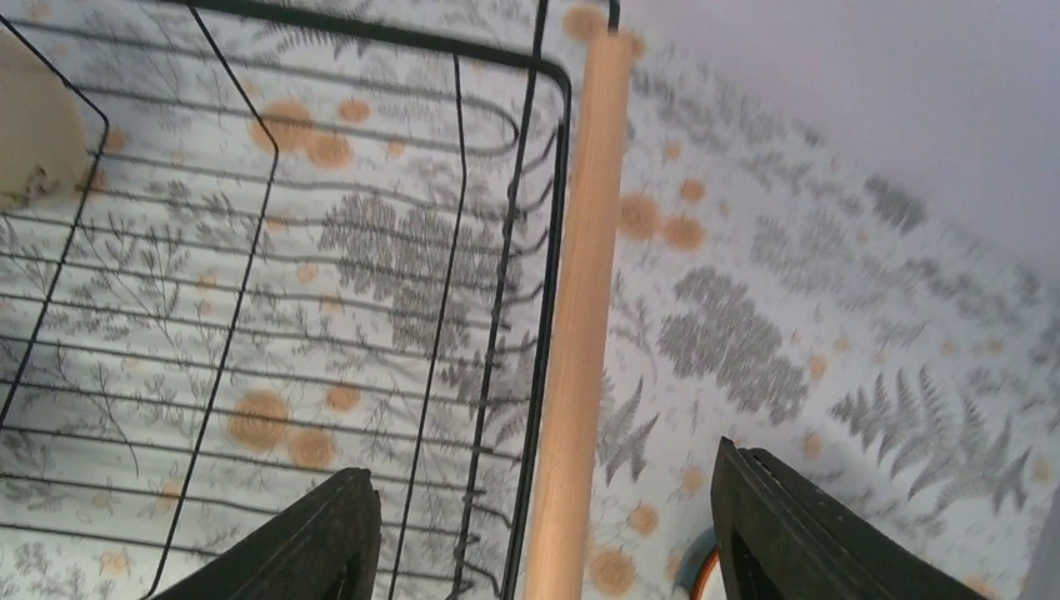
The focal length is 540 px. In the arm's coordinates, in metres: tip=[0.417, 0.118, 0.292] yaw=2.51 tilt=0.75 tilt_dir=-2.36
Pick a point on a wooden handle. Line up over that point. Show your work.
Wooden handle: at (574, 339)
Going straight down, the gripper lands at: (490, 477)
Offset right in the picture ~ 0.020 m
Offset up in the picture ~ 0.047 m
Picture right, in the arm's axes = (cos(yaw), sin(yaw)) = (cos(2.51), sin(2.51)) = (-0.807, 0.590)
Picture up, in the arm's axes = (-sin(yaw), cos(yaw)) = (-0.590, -0.807)
Move = offset right * picture right + offset up * picture up = 0.020 * (-0.807, 0.590) + 0.047 * (-0.590, -0.807) = (-0.044, -0.026) m
New position = tip + move = (0.417, 0.118) + (-0.044, -0.026) = (0.373, 0.092) m
Length of the move = sqrt((-0.044)**2 + (-0.026)**2) = 0.051 m
Lined up already (within 0.02 m)? 0.051 >= 0.02, so no
